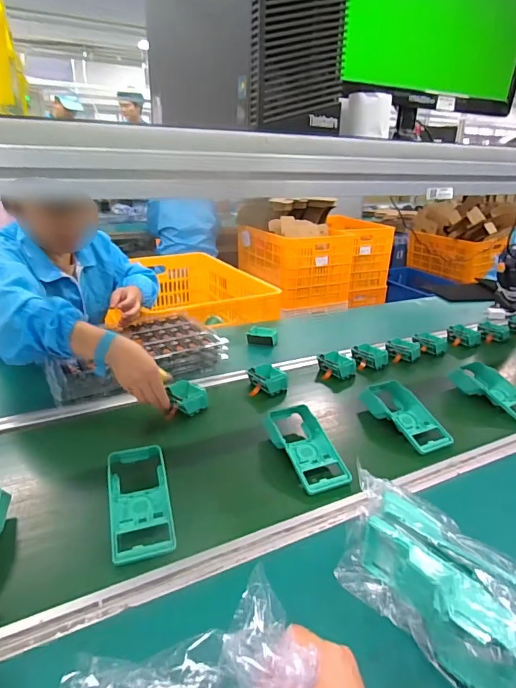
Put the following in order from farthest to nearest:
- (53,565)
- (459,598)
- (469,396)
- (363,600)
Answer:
(469,396) > (53,565) > (363,600) > (459,598)

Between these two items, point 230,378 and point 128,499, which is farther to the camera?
point 230,378

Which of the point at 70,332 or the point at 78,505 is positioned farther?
the point at 70,332

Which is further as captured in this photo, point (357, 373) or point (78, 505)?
point (357, 373)

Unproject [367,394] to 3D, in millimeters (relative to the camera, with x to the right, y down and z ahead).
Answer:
(218, 100, 865)

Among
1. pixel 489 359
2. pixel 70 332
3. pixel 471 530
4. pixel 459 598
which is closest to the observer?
pixel 459 598

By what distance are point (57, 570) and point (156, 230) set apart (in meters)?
2.406

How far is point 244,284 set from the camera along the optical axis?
1.745m

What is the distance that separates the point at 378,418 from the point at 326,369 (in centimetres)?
20.8

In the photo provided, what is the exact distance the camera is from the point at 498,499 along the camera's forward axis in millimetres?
682

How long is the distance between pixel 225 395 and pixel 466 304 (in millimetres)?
1235

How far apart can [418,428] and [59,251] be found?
929 millimetres

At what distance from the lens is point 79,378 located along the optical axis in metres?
0.877

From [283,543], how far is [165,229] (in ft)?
7.947

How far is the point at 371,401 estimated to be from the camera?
2.816ft

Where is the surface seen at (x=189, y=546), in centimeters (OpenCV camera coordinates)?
(-9.2, 27.0, 58.6)

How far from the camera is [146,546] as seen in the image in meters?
0.570

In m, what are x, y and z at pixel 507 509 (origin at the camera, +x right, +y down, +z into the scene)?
(0.386, 0.256, 0.674)

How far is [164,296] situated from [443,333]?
1.176 metres

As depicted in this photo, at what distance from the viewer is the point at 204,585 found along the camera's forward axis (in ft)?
1.716

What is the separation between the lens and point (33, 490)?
0.680m

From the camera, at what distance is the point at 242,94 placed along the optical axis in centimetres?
44.9

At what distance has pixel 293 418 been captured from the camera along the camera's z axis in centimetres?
82.0
